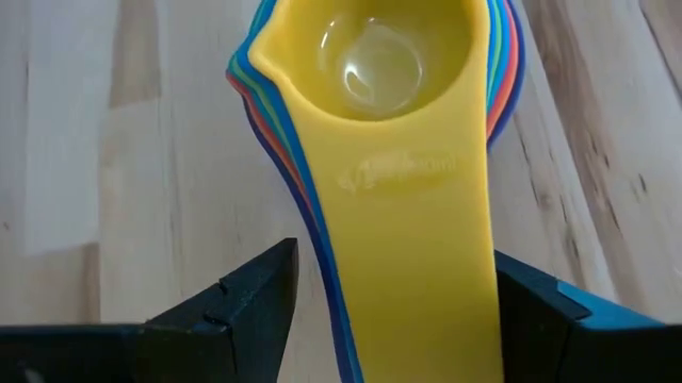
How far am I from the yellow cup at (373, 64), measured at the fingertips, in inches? approximately 2.2 in
